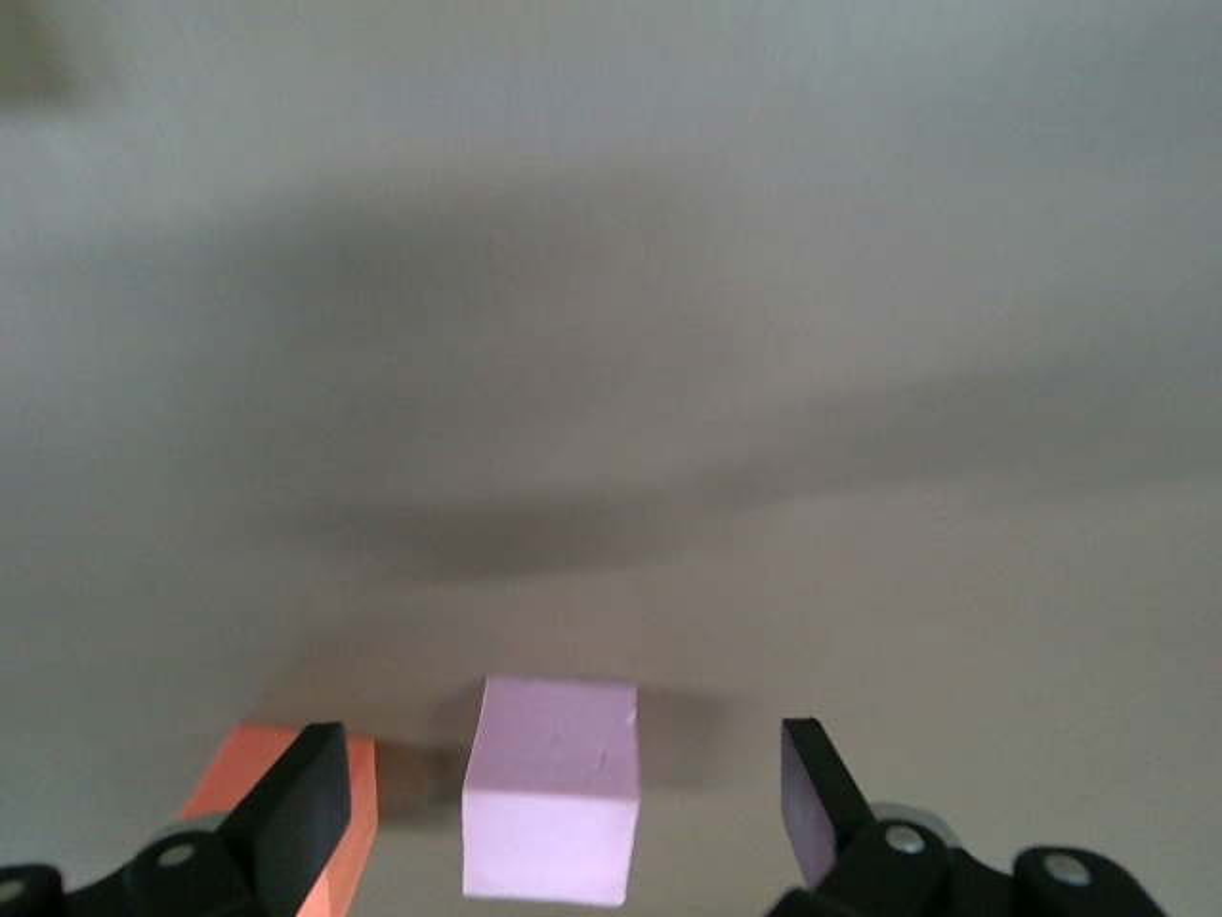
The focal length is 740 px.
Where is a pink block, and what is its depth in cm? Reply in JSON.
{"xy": [554, 772], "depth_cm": 27.3}
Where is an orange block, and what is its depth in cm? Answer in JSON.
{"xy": [252, 749], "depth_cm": 31.2}
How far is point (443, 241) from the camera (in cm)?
22.8
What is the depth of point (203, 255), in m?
0.232
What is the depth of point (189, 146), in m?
0.218
